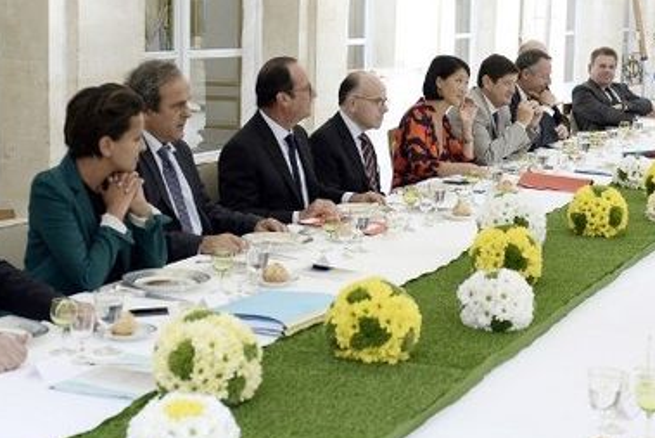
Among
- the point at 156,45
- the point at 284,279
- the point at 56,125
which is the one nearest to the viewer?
the point at 284,279

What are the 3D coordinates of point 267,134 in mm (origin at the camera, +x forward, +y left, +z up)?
(5558, 252, 354)

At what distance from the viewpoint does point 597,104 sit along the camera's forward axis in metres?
9.47

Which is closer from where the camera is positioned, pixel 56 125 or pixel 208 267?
pixel 208 267

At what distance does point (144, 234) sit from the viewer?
4.19 m

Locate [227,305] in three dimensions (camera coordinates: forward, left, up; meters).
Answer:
(3.42, 0.26, -0.22)

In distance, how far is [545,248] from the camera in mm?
4476

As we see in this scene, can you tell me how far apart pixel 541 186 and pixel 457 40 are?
6.94m

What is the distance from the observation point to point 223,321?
2618mm

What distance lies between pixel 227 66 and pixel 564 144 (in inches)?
90.7

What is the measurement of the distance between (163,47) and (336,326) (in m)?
5.19

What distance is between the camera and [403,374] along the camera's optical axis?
9.33 feet

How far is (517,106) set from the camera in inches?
303

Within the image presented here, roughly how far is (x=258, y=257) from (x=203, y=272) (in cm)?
19

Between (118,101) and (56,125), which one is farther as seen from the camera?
(56,125)

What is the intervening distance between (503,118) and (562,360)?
4.50m

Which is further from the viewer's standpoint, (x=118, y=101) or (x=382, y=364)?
(x=118, y=101)

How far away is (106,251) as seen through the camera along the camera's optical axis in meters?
3.89

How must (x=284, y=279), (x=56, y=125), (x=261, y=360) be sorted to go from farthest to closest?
(x=56, y=125)
(x=284, y=279)
(x=261, y=360)

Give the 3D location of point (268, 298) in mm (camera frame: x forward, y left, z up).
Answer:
(3465, 154, -208)

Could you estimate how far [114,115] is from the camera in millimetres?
3971

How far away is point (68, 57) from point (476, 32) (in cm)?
710

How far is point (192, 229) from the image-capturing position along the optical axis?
16.5 ft
